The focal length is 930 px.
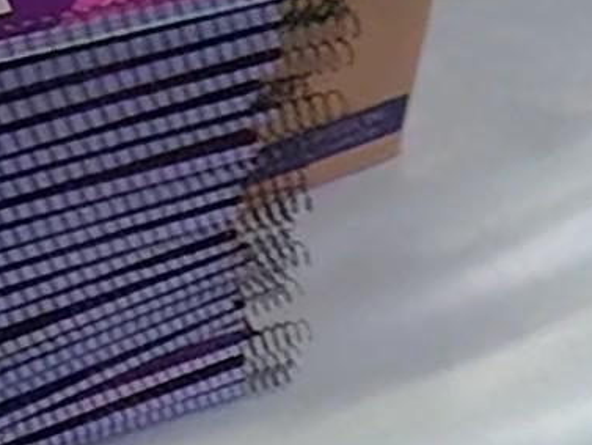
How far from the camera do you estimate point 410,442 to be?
17.97 inches

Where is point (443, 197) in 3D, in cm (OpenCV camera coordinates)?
(9.0, -1.5, 58.3)

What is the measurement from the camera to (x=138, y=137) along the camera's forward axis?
33.0 cm

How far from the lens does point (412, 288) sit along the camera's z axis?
52.1cm

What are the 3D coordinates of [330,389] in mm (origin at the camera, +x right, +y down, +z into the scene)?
(17, 84, 473)

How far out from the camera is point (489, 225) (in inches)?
22.58

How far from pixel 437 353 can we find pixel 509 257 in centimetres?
9.3

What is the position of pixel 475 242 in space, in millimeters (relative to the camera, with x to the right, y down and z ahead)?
(104, 12, 560)

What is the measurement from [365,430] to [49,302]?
17.5 cm

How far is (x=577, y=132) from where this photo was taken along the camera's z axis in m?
0.636

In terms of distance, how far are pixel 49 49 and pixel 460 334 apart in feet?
0.976

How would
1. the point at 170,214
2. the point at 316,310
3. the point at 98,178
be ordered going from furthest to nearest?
1. the point at 316,310
2. the point at 170,214
3. the point at 98,178

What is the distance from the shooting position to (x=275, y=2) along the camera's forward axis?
31.9 centimetres

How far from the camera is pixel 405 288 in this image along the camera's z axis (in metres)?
0.518

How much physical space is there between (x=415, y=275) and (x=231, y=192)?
18.4 cm

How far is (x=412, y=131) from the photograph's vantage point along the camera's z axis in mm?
614

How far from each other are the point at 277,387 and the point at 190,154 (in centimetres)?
17.0

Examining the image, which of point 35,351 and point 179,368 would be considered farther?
point 179,368

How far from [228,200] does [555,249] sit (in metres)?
0.262

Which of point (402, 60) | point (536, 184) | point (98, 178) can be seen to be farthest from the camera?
point (536, 184)

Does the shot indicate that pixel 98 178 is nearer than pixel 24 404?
Yes

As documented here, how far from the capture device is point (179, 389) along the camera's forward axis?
1.478ft

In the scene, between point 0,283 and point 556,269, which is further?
point 556,269
